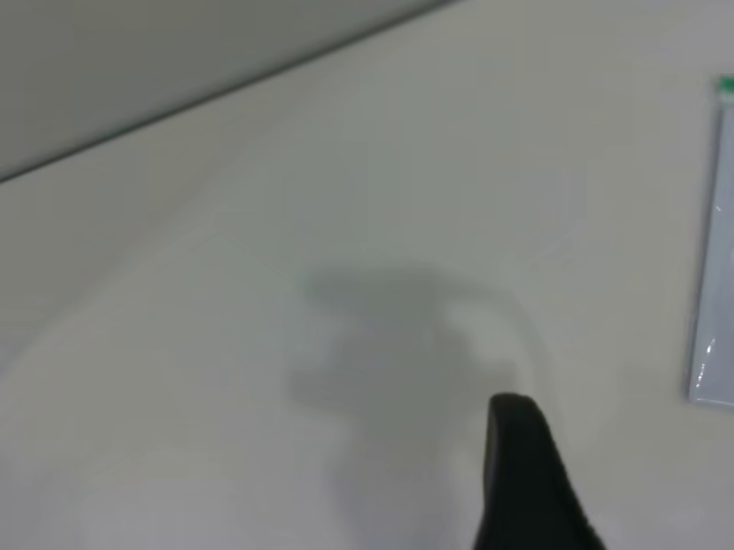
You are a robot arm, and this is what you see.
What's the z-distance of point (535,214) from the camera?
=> Roughly 18.2 in from the viewpoint.
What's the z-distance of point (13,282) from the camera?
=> Roughly 20.6 in from the viewpoint.
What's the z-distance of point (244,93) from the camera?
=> Roughly 20.3 in from the viewpoint.
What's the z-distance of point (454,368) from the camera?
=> Roughly 18.0 in from the viewpoint.
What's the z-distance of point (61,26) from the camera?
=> Roughly 17.2 in from the viewpoint.
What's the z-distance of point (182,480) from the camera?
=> Roughly 18.9 in from the viewpoint.
